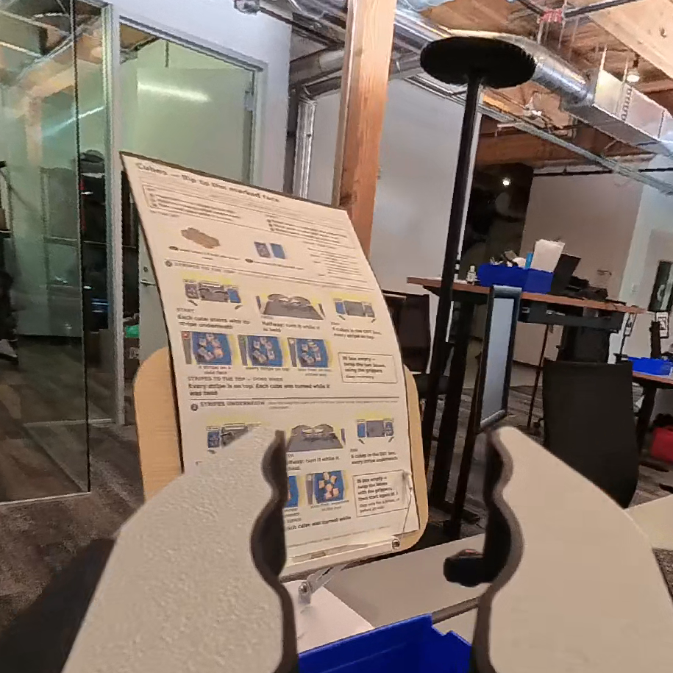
How far does the camera sit from point (71,268)?
A. 1.64 m
B. 3.97 m
C. 1.06 m
D. 2.55 m
-> B.
How far does the camera sit from point (454,13)?
A. 2.77 m
B. 4.86 m
C. 8.51 m
D. 14.90 m
-> B.
How far does the camera sit from point (613,608)?
A. 0.07 m
B. 0.11 m
-> A.
How far does the camera sit from point (67,405)?
A. 6.42 m
B. 4.05 m
C. 2.56 m
-> B.
How far does the camera sit from point (215,9)?
A. 2.44 m
B. 1.40 m
C. 4.25 m
D. 0.81 m
-> C.
